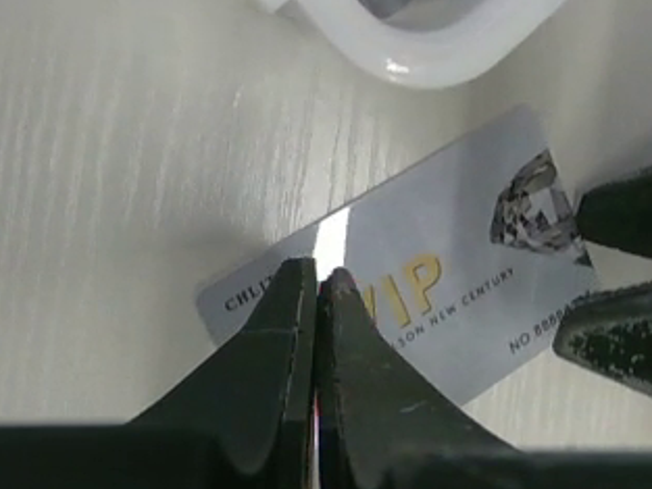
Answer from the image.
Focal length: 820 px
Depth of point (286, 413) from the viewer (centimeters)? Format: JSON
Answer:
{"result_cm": 8.4}
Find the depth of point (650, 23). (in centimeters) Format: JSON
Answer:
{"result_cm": 18.7}
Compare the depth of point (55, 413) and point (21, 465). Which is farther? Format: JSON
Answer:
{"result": "point (55, 413)"}
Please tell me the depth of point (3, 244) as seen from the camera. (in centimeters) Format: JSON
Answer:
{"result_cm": 14.1}
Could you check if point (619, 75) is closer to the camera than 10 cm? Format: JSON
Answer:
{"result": false}
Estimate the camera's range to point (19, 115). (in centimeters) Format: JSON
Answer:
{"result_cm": 13.9}
